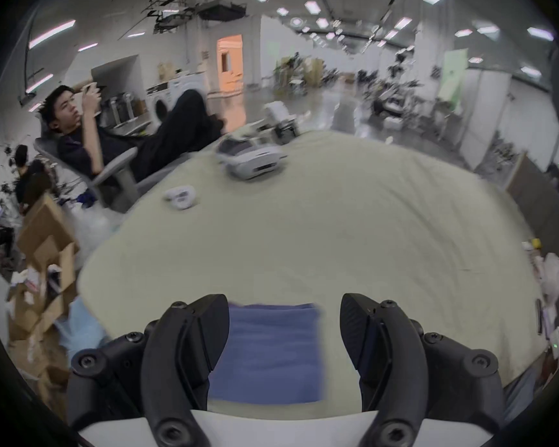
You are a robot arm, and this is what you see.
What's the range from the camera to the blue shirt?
24.9cm.
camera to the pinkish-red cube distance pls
Not in frame.
